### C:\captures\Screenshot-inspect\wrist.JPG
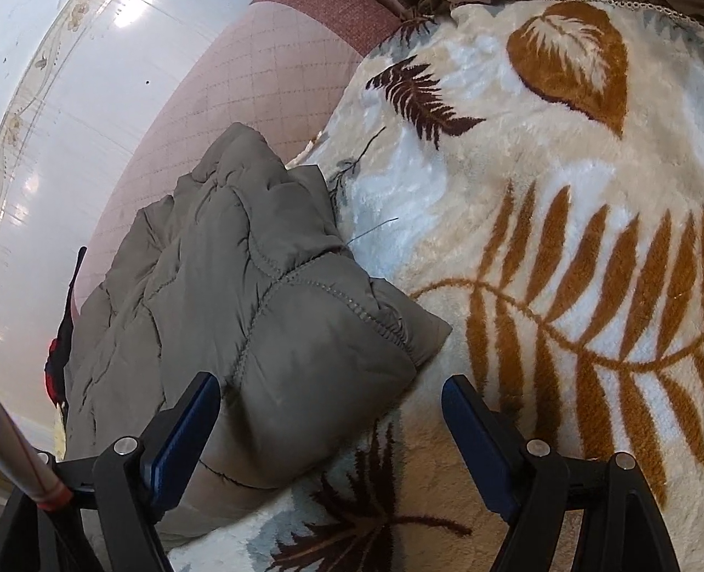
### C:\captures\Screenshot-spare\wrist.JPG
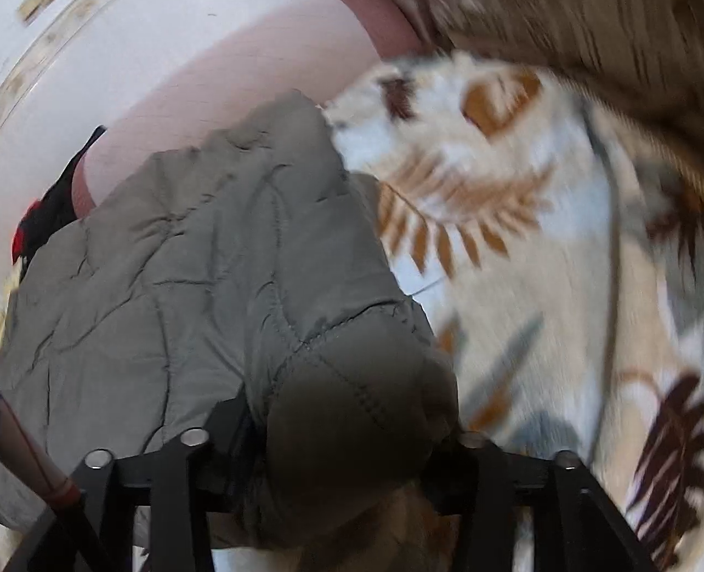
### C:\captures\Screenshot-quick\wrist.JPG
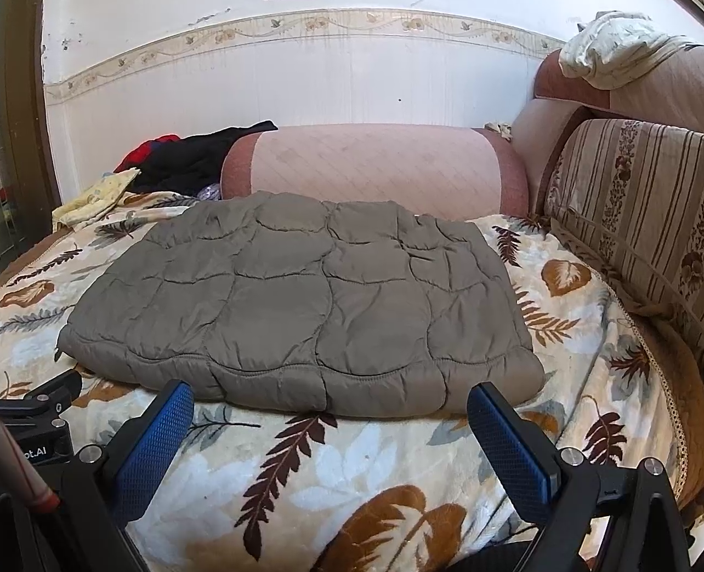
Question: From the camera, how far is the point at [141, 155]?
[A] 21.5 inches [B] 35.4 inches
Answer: B

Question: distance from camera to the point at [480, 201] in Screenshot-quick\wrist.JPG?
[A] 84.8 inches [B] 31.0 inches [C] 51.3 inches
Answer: B

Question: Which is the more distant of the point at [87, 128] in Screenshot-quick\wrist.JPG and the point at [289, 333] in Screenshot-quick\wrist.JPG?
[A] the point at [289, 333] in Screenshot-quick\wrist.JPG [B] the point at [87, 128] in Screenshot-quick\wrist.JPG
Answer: B

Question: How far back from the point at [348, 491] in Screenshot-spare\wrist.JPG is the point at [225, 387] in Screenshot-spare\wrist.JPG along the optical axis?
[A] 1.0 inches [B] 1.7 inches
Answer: B

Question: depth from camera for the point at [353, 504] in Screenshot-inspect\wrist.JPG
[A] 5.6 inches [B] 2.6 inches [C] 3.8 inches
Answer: A

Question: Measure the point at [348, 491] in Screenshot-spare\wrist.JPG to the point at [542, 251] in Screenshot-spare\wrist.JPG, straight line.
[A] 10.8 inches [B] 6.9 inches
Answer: B

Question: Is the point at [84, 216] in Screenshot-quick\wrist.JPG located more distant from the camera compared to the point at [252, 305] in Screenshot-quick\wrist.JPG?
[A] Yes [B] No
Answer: A

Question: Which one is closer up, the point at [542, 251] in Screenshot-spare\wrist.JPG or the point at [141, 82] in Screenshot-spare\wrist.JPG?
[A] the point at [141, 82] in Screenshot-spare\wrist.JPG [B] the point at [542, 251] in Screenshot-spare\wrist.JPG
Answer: B

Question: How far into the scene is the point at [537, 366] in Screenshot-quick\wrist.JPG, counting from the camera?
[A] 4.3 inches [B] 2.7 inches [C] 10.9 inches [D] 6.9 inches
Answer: C

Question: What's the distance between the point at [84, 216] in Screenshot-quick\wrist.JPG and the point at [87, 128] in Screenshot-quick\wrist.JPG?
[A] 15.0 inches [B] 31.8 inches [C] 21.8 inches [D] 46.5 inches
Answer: C

